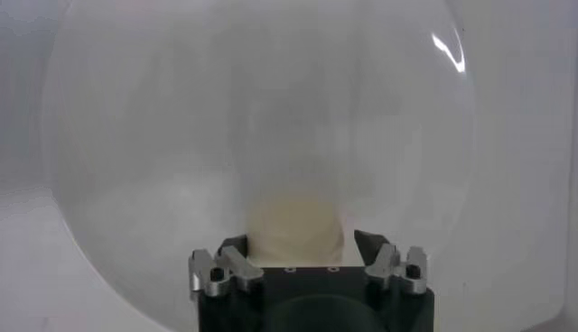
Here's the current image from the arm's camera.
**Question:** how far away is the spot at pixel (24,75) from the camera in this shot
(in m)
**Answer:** 0.182 m

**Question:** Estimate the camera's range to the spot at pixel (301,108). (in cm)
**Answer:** 22.6 cm

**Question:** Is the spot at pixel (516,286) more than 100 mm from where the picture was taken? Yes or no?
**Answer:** Yes

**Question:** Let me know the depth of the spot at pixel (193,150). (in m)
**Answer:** 0.209 m

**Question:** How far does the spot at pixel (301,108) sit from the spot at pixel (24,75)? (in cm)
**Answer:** 17.8 cm

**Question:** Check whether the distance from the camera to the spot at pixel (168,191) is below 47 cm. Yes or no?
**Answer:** Yes

